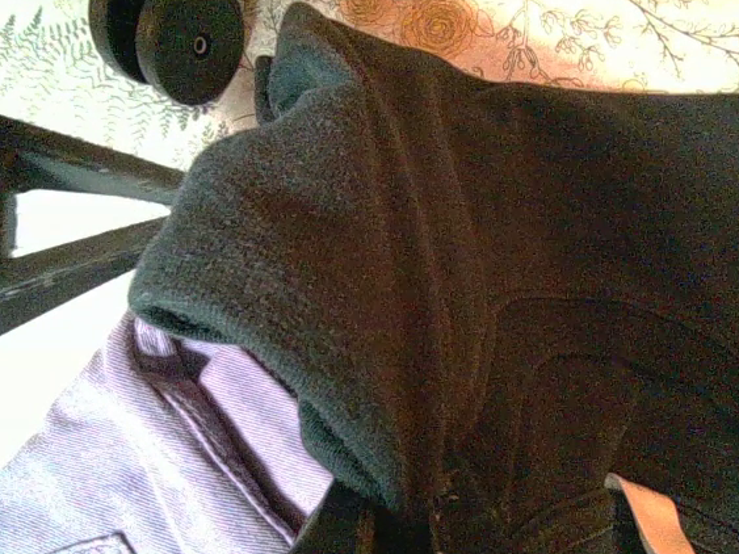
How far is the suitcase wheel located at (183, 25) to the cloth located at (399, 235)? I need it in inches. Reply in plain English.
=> In the real scene, the suitcase wheel located at (183, 25) and the cloth located at (399, 235) are separated by 7.1 in, point to point.
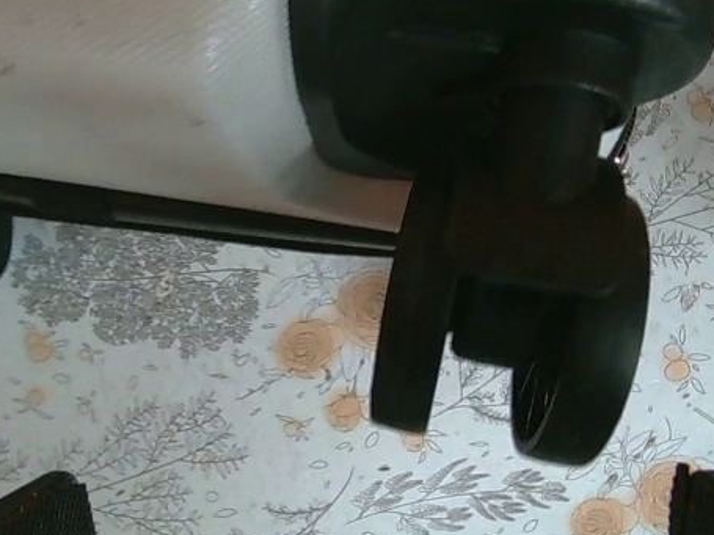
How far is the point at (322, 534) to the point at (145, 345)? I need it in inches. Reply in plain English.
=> In the real scene, the point at (322, 534) and the point at (145, 345) are separated by 5.3 in, point to point.
